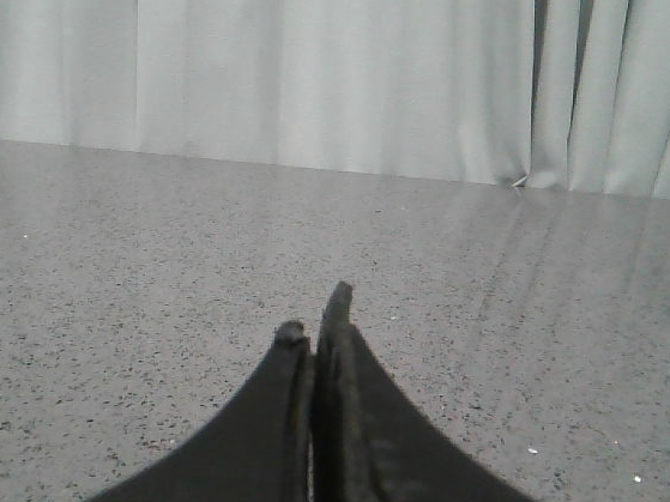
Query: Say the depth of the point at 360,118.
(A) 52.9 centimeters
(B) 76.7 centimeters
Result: (B)
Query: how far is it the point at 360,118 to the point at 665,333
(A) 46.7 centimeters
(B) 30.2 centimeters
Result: (A)
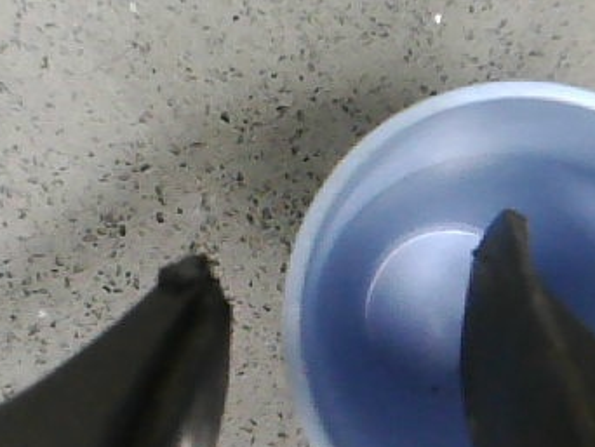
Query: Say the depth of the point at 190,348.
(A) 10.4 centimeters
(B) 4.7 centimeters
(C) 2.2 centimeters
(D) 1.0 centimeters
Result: (A)
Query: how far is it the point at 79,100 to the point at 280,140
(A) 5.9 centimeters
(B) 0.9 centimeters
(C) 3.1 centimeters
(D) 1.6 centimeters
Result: (A)
